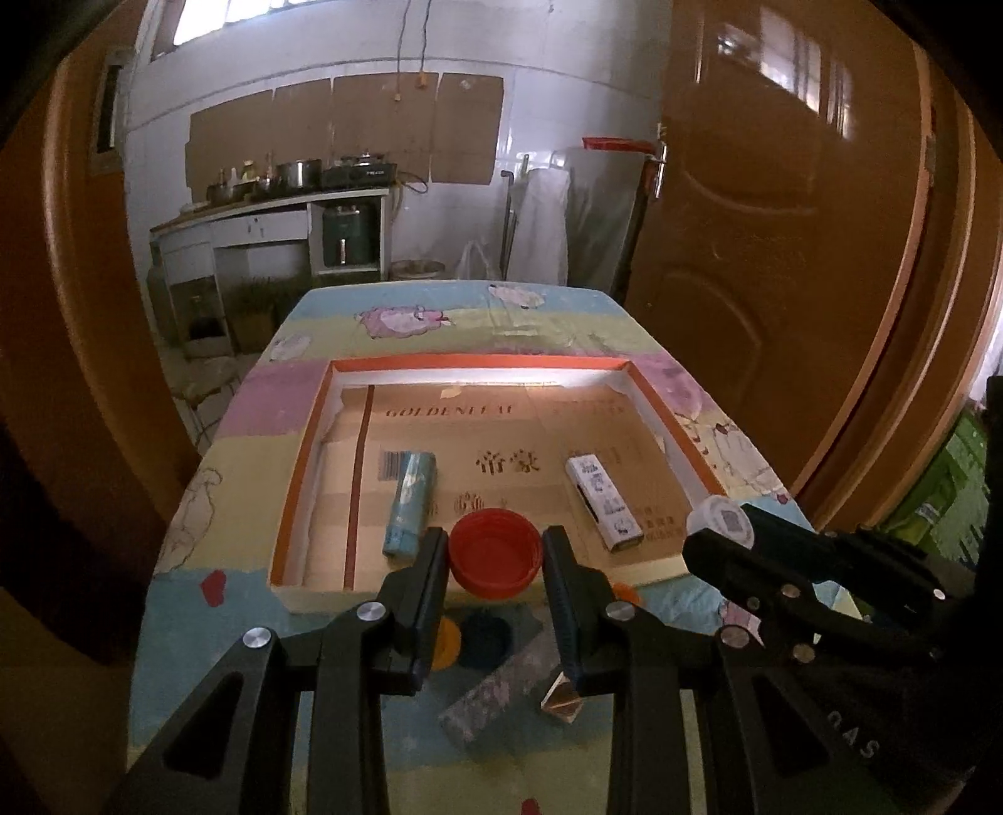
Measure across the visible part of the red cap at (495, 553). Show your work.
True size ≈ 3.0 cm
Opposite edges: (495, 508), (495, 600)
Size in pixels = 600 − 508 = 92 px
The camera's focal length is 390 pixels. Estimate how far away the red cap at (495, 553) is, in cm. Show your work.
Depth = focal length × true size ÷ size in pixels = 390 × 3.0 ÷ 92 = 12.7 cm
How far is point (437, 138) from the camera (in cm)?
151.5
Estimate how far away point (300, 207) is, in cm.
123.5
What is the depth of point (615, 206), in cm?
125.7
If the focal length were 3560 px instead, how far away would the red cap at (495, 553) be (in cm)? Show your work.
Depth = focal length × true size ÷ size in pixels = 3560 × 3.0 ÷ 92 = 116.1 cm
